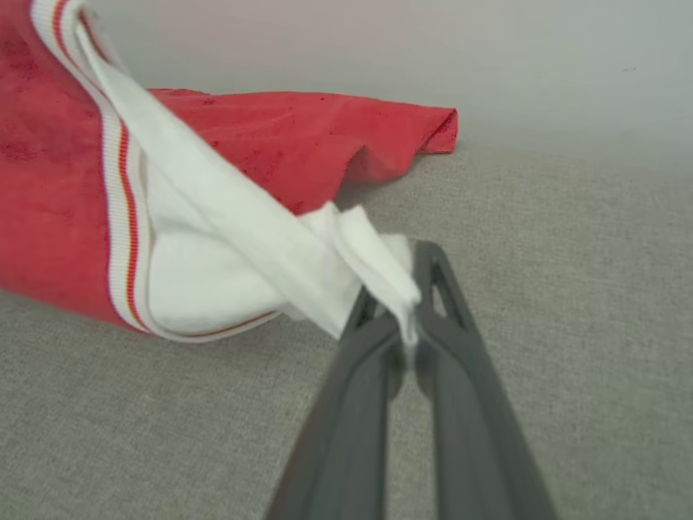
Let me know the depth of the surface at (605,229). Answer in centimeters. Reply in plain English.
In camera coordinates, the surface at (605,229) has a depth of 24.6cm.

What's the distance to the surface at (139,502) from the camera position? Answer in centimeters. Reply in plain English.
The z-distance from the camera to the surface at (139,502) is 19.3cm.

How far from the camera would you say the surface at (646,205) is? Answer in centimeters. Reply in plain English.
Seen from the camera, the surface at (646,205) lies at a depth of 25.5cm.

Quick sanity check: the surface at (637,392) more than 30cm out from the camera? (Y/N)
N.

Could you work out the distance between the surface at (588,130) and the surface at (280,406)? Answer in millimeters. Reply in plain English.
Measured point to point, the surface at (588,130) and the surface at (280,406) are 384mm apart.

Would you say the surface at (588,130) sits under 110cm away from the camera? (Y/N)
Y.

